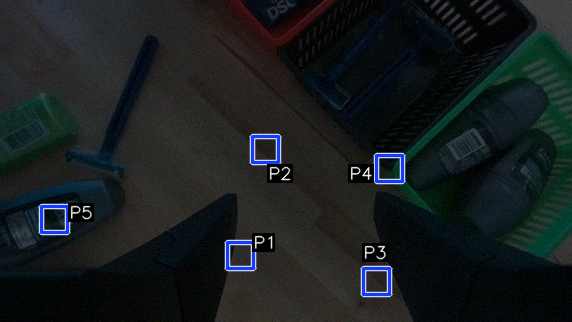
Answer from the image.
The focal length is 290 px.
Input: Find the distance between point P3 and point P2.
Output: Approx. 141 mm
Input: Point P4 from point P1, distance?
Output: Approx. 132 mm
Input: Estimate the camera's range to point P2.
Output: Approx. 239 mm
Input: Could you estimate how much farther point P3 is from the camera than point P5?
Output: Approx. 43 mm
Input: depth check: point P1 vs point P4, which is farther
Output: Point P1
